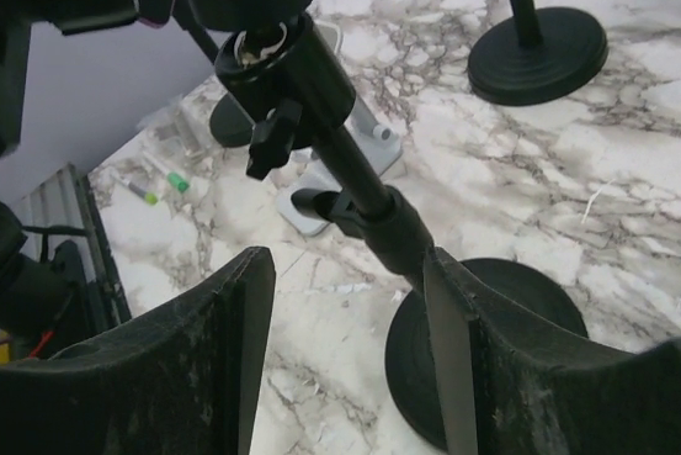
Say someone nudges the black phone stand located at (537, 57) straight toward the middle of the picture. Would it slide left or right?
Left.
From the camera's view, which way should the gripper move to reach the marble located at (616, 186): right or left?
Right.
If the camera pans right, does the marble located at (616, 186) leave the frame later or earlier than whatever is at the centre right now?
Later.
